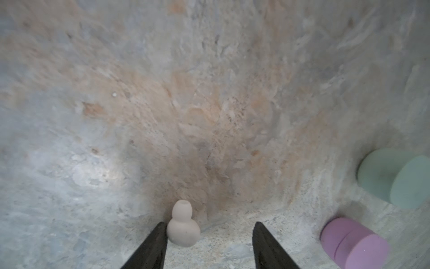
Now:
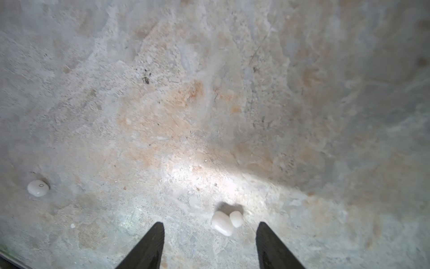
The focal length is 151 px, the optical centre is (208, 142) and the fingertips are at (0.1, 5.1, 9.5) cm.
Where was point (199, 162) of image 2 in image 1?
[99, 97]
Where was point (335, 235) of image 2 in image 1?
[269, 197]
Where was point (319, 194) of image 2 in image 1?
[263, 153]
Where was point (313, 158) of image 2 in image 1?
[263, 108]
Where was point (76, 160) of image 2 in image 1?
out of view
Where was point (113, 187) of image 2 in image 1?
out of view
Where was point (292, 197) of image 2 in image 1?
[237, 157]
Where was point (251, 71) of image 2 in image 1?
out of view
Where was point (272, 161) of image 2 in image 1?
[221, 107]
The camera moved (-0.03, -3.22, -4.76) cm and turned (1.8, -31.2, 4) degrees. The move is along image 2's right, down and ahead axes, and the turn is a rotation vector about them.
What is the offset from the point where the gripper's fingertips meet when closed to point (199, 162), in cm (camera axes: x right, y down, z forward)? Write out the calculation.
Same point in image 1: (99, 97)
Lens distortion: small
Corrected for the turn = (99, 97) rotated by (-1.8, 31.2, -4) degrees = (194, 114)
Shift in y = 114 − 162 = -48 px
Pixels from centre = 114 − 142 = -28 px
Depth = (focal length × move down − pixels from centre × move ahead) ÷ shift = (151 × (-3.22) − (-28) × (-4.76)) ÷ (-48) = (-486.22 − 133.28) ÷ (-48) = -619.5 ÷ (-48) = 12.9 cm
Right of the camera = (x − centre x) × depth ÷ focal length = (199 − 208) × 12.9 ÷ 151 = -0.8 cm
Down from the camera = (y − centre y) × depth ÷ focal length = (162 − 142) × 12.9 ÷ 151 = 1.7 cm
Offset = (right, down, depth) − fingertips = (-0.8, 1.7, 12.9) − (0.1, 5.1, 9.5) = (-0.9, -3.4, 3.4) cm
Is that point where the fingertips would close? no
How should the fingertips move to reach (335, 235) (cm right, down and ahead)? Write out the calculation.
Same point in image 1: (269, 197)
Lens distortion: small
Corrected for the turn = (269, 197) rotated by (-1.8, 31.2, -4) degrees = (420, 225)
Shift in x = 420 − 335 = 85 px
Pixels from centre = 420 − 208 = 212 px
Depth = (focal length × move right − pixels from centre × move ahead) ÷ shift = (151 × (-0.03) − 212 × (-4.76)) ÷ 85 = (-4.53 − (-1009.12)) ÷ 85 = 1004.59 ÷ 85 = 11.8 cm
Right of the camera ≈ 10.0 cm
Down from the camera ≈ 6.8 cm
Offset = (right, down, depth) − fingertips = (10.0, 6.8, 11.8) − (0.1, 5.1, 9.5) = (9.9, 1.7, 2.3) cm
Is that point where the fingertips would close? no
